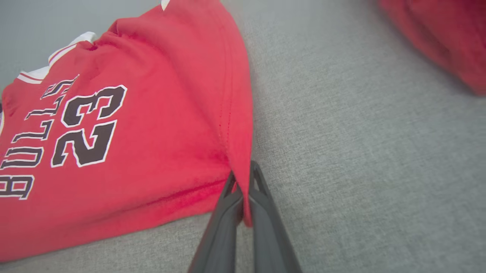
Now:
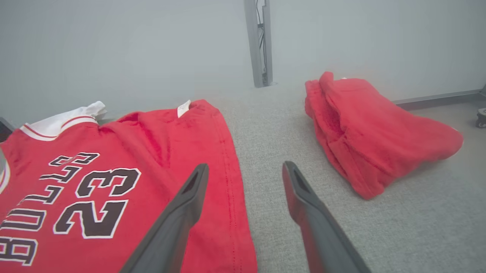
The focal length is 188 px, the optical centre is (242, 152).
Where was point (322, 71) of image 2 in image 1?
out of view
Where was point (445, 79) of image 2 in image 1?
out of view
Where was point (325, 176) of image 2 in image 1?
[403, 69]
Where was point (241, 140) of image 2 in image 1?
[252, 40]
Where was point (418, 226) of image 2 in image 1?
out of view
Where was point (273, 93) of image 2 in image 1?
out of view
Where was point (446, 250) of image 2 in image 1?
out of view
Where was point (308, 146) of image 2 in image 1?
[365, 26]
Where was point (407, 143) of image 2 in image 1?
out of view
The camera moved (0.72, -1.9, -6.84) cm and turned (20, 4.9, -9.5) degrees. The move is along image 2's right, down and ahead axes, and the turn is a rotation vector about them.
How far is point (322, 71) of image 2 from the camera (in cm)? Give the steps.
Match in image 1: out of view, so can't triangulate
Estimated depth ~ 65.6 cm
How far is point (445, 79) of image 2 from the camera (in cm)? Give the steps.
Match in image 1: out of view, so can't triangulate
Estimated depth ~ 69.1 cm
